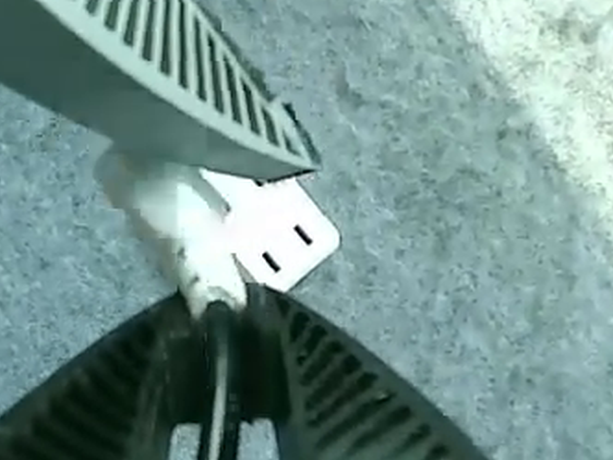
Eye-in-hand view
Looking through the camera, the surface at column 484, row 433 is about 26.0 cm away.
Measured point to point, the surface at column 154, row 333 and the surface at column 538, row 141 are 18.6 cm apart.
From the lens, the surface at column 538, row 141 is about 26.8 cm away.
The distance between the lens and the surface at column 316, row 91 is 25.9 cm.
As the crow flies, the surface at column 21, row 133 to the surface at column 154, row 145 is 14.0 cm.
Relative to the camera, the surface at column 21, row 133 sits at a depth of 24.4 cm.
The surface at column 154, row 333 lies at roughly 11.4 cm from the camera.
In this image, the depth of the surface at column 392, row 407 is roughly 10.2 cm.
